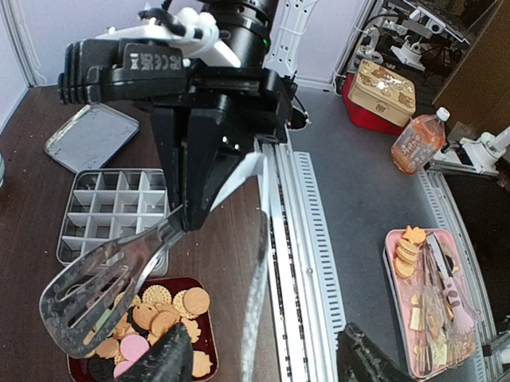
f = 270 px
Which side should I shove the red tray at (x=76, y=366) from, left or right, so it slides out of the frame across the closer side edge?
right
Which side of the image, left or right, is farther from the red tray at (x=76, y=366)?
right
